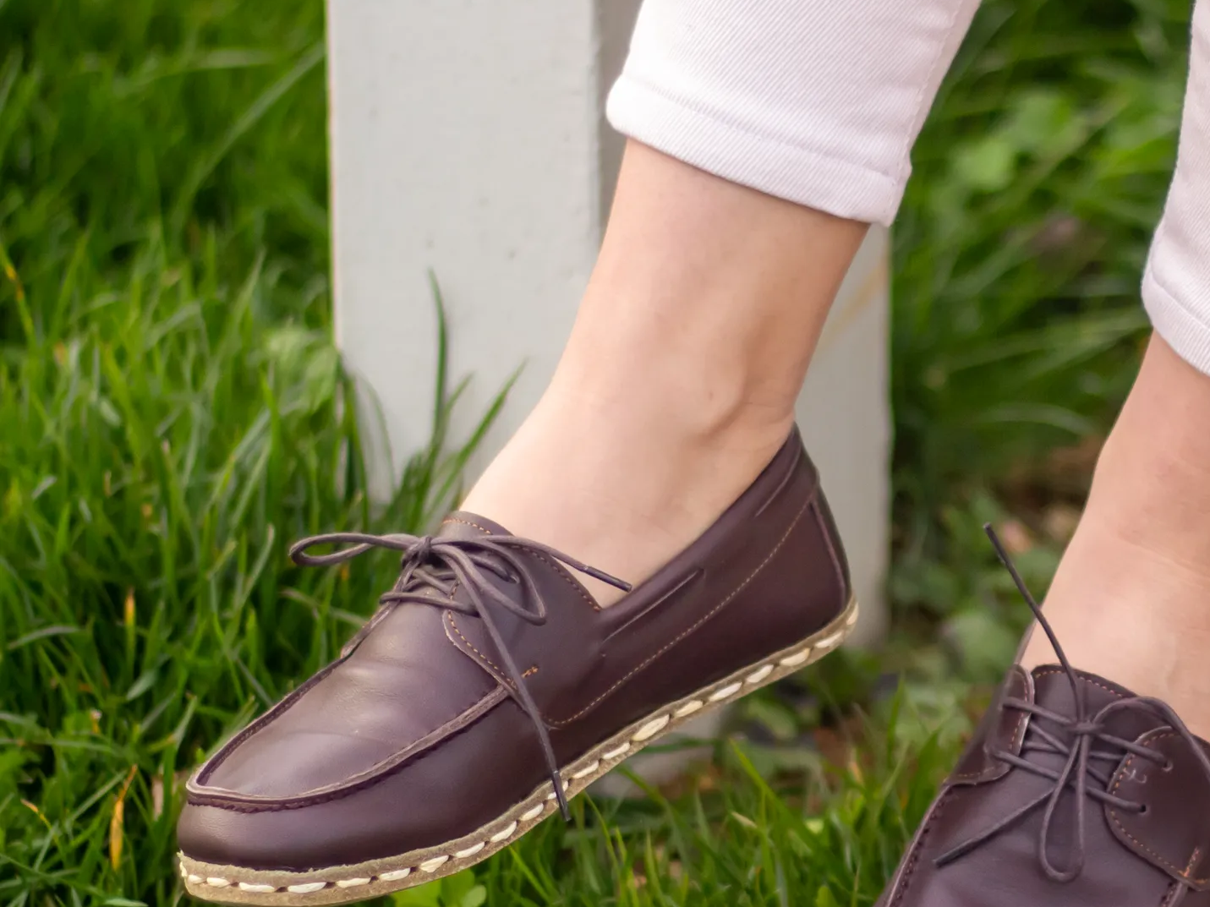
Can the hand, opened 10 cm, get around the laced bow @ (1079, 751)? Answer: Yep.
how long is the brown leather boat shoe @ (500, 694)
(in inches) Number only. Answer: 9.5
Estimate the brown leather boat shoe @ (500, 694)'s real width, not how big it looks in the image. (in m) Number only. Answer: 0.099
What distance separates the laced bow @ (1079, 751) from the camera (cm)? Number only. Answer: 102.9
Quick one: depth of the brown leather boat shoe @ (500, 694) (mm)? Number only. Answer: 1006
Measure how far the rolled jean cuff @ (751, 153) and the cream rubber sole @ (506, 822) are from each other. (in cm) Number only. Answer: 23.4
